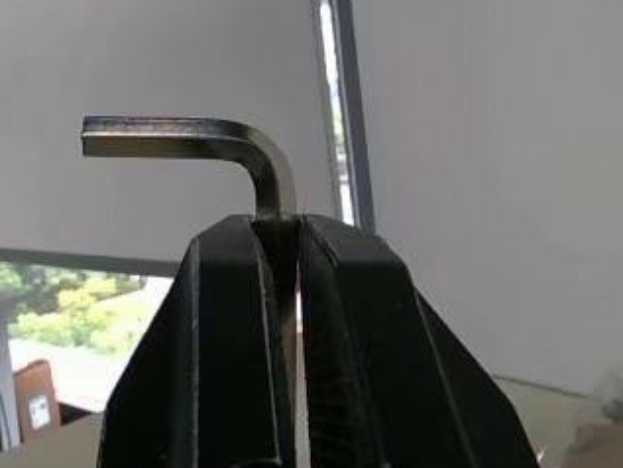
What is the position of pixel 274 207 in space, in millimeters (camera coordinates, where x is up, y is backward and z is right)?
(4, -103, -5)

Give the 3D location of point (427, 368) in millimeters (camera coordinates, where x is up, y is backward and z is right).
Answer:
(-12, -70, 10)

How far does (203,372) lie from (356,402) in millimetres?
13

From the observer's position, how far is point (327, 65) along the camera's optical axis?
2.674ft

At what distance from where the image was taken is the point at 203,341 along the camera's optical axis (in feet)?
0.222

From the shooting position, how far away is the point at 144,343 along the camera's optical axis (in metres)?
0.073

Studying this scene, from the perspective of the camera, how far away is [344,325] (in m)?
0.072

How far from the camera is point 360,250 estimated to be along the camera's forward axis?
0.276 ft

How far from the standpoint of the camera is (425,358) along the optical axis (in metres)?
0.071

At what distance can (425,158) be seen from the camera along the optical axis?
2.598 feet

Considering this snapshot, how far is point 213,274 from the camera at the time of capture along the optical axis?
7.7 centimetres
